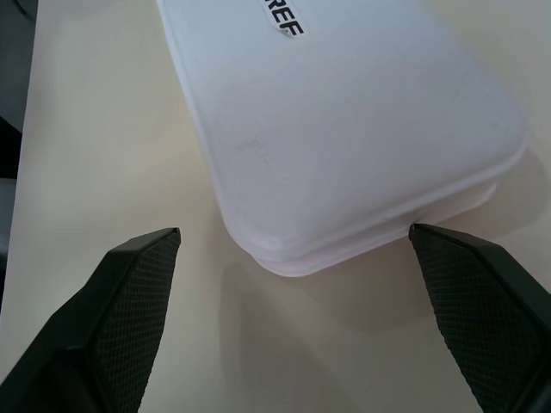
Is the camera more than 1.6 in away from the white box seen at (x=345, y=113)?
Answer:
Yes.
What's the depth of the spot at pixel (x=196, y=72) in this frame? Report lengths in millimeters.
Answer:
I'd say 116 mm.
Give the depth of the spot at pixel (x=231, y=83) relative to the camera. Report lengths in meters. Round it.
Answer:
About 0.11 m.
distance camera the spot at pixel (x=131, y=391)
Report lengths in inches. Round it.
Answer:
3 in from the camera.
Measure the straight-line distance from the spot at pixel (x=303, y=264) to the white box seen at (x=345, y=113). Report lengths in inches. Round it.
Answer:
That's roughly 2 in.
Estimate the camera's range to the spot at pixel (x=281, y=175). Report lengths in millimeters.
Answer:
91 mm or so.
